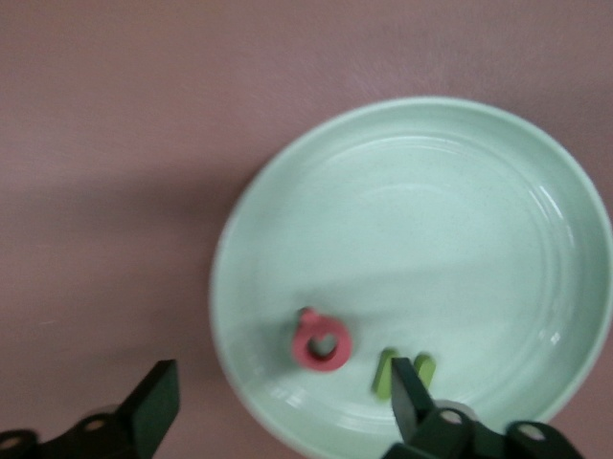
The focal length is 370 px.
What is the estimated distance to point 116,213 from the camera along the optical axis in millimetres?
195

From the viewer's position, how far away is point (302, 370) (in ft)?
0.694

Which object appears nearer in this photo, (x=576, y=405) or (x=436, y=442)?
(x=436, y=442)

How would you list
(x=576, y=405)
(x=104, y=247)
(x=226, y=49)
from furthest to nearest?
1. (x=576, y=405)
2. (x=104, y=247)
3. (x=226, y=49)

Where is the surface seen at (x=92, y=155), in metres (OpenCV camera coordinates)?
(-0.110, -0.039, 0.188)

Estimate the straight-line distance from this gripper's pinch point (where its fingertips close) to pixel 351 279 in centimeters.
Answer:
6.1

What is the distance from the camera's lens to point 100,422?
0.105m

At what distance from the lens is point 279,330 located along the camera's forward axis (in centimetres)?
20.6

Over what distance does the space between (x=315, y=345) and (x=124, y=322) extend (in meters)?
0.108

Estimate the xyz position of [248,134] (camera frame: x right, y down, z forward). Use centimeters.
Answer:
(-3.0, -4.9, 18.7)

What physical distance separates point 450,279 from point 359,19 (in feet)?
0.463

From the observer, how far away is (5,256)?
0.198 metres

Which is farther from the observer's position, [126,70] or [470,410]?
[470,410]

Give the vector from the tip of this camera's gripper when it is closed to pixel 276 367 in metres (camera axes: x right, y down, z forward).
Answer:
(-0.007, 0.017, 0.044)

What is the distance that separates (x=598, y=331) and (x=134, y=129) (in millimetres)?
256

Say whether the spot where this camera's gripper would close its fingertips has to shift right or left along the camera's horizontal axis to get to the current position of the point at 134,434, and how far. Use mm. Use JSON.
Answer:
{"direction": "left", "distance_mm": 43}

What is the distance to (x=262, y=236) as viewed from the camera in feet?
0.627

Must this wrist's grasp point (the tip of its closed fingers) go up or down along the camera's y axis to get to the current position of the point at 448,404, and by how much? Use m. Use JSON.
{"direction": "down", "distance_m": 0.036}

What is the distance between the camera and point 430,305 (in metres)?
0.206

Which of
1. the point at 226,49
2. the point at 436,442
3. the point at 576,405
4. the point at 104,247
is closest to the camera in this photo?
the point at 436,442

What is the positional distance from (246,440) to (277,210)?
147 millimetres

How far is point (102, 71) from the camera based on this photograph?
179 millimetres

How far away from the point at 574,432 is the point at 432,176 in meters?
0.189

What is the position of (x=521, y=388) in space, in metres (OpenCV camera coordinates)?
(0.120, 0.089, 0.207)

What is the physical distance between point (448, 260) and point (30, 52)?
0.234 m

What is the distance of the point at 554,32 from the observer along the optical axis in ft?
0.584
